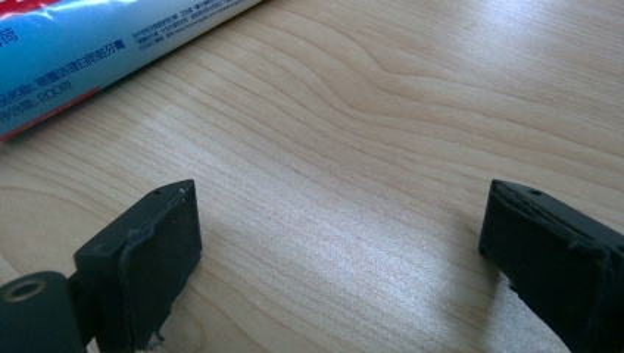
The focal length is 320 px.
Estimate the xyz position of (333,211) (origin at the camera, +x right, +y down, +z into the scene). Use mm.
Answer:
(8, 11, 107)

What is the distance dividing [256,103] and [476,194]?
0.288ft

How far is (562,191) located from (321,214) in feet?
0.274

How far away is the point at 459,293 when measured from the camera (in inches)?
3.74

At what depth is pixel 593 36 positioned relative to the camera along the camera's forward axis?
0.471 feet

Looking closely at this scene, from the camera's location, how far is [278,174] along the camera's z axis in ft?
0.372

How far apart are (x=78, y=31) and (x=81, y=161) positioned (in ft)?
0.147

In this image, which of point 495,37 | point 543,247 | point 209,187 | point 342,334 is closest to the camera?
point 543,247

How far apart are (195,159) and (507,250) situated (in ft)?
0.332

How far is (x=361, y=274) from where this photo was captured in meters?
0.098

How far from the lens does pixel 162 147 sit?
11.9 cm

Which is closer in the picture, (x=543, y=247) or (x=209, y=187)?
(x=543, y=247)

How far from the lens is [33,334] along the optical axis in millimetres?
47

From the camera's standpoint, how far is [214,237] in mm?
104

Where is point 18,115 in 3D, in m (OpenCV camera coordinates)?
(-0.098, -0.021, 0.106)

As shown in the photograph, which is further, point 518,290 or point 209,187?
point 209,187

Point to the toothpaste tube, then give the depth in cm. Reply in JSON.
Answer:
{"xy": [94, 50], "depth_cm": 11.1}

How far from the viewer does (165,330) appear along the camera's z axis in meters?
0.091
